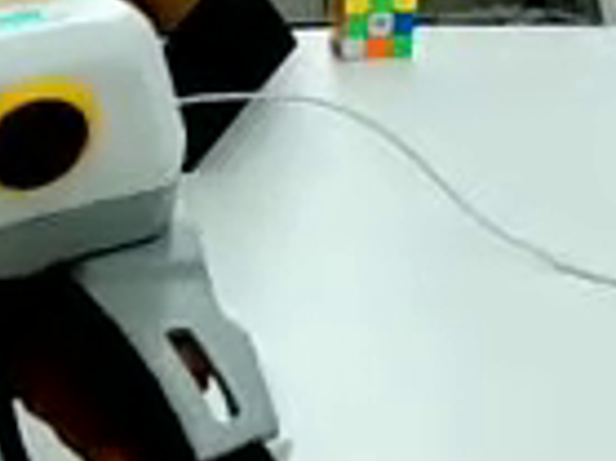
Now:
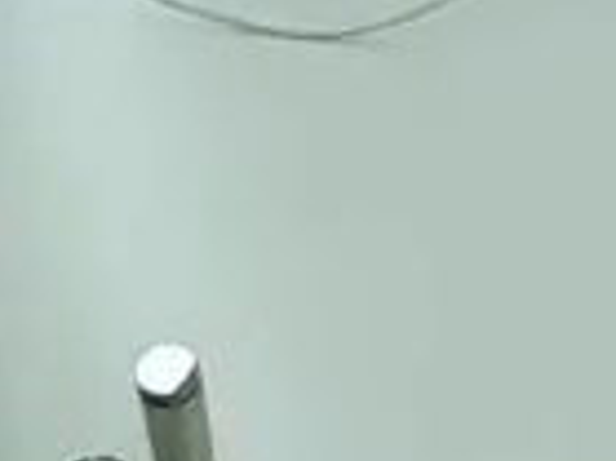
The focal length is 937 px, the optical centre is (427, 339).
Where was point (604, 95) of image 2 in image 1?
out of view
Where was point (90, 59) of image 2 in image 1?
[424, 272]
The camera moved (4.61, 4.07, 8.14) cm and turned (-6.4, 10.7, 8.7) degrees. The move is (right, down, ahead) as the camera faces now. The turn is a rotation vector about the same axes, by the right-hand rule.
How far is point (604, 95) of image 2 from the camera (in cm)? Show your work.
In image 1: out of view, so can't triangulate
Depth by eye ≈ 35.7 cm
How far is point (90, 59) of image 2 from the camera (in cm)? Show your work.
In image 1: (424, 272)
Lens distortion: too large to triangulate
Depth by eye ≈ 35.9 cm
